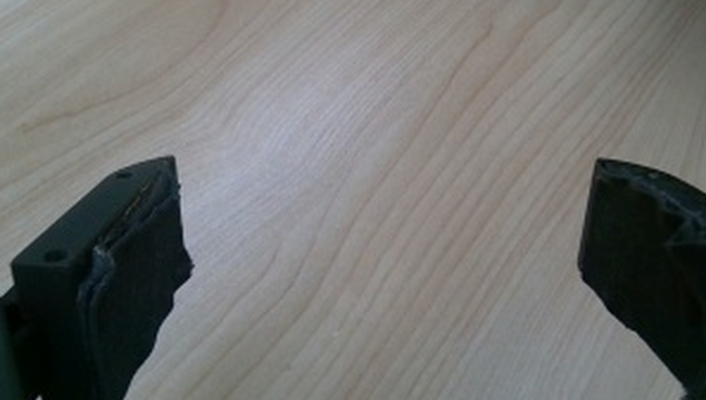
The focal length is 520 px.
In this image, which is closer: point (502, 275) or point (552, 94)? Tell me briefly.
Point (502, 275), I think.
Tell me the distance from the camera to point (222, 139). Report lengths in mm. A rough figure will do. Tell me briefly.
Looks like 196mm.
How far away from the viewer does point (101, 34) sit, in mm? A rough figure will do. Tell me briefly.
Depth: 199mm.
Give me the range from the camera to point (322, 65). Report lengths in mm. A rough figure will do. Tell me briefly.
Roughly 220mm.
Could you work out the distance between point (507, 263) and point (552, 94), in mm? A rough figure will do. Tell me briefly.
That's roughly 92mm.
